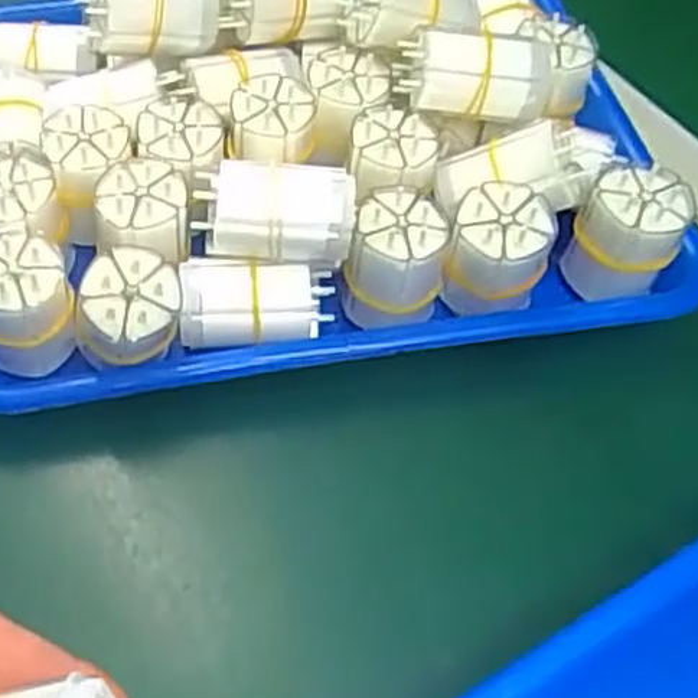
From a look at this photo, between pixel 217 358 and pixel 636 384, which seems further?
pixel 636 384

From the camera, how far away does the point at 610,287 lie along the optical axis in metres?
0.443

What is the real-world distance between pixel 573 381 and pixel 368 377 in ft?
0.283

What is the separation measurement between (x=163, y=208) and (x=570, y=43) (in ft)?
0.706

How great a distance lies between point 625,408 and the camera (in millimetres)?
435

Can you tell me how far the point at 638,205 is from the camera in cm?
41.9

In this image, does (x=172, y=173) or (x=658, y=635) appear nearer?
(x=658, y=635)

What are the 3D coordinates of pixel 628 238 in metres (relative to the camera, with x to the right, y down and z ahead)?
(0.113, -0.047, 0.421)

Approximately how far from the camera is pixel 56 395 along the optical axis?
385 millimetres

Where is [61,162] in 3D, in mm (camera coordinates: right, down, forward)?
(-122, -79, 403)

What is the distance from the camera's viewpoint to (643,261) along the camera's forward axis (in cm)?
42.9

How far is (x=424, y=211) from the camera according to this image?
40.9 cm

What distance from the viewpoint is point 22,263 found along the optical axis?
373 mm

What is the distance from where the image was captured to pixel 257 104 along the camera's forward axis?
17.04 inches

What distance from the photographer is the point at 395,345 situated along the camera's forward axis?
413mm

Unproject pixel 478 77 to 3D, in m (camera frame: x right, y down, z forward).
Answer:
(0.057, -0.120, 0.433)

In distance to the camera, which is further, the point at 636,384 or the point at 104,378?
the point at 636,384

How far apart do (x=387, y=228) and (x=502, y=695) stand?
0.562ft

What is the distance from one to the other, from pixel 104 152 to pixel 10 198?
0.045m

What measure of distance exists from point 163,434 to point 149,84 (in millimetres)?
163

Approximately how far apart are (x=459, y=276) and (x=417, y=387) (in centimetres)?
4.9
